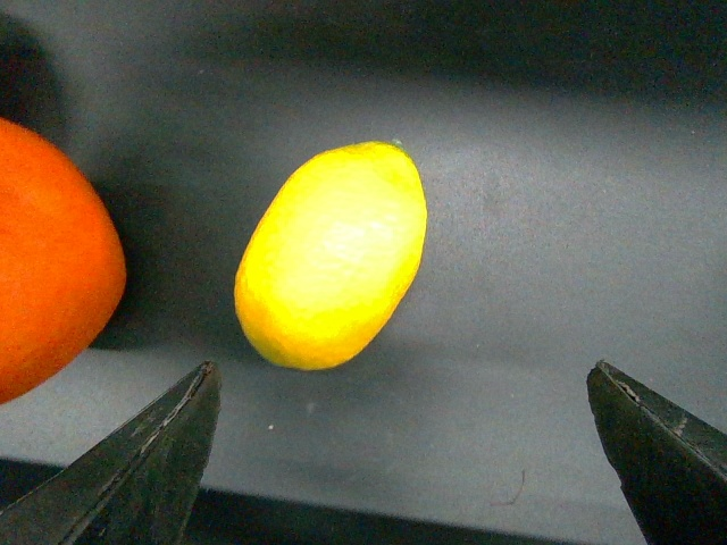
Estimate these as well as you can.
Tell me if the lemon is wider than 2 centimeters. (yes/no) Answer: Yes.
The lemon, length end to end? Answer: 8.2 centimeters.
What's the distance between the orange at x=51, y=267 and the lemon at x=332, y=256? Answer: 8.4 centimeters.
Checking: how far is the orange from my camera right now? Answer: 13.3 centimeters.
